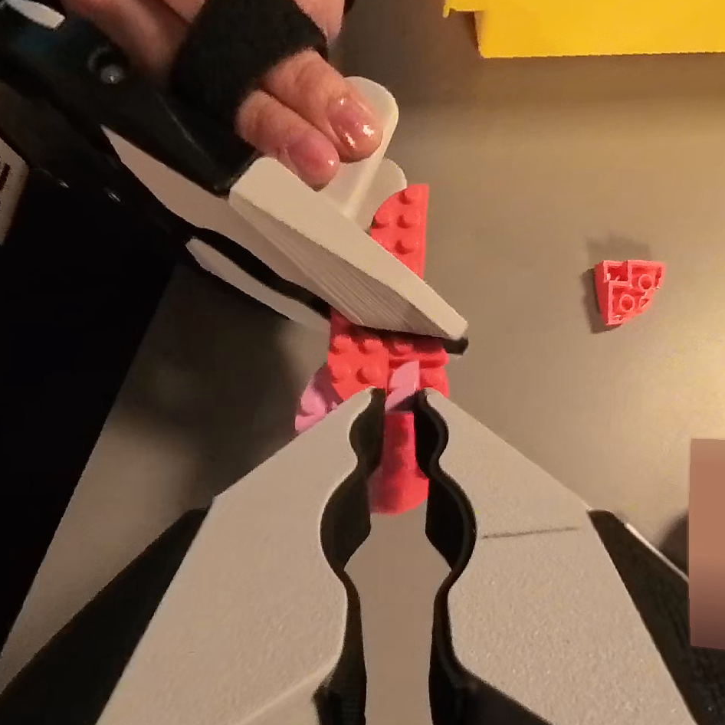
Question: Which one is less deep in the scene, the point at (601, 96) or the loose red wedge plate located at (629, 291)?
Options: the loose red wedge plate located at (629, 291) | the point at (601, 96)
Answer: the loose red wedge plate located at (629, 291)

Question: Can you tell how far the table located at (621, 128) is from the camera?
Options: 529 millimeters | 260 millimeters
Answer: 260 millimeters

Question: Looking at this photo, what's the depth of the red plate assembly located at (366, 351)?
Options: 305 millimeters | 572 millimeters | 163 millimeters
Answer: 163 millimeters

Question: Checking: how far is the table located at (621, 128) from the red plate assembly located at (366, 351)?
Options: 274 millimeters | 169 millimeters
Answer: 169 millimeters

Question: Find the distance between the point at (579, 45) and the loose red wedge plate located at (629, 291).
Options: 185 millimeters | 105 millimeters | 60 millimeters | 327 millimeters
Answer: 105 millimeters

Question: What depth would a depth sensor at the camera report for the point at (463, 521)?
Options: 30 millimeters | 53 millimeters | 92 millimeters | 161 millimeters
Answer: 92 millimeters

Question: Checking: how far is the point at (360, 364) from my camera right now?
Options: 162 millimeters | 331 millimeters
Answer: 162 millimeters

